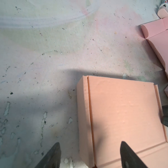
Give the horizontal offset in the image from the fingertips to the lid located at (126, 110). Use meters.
0.057 m to the right or so.

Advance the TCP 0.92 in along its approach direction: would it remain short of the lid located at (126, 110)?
yes

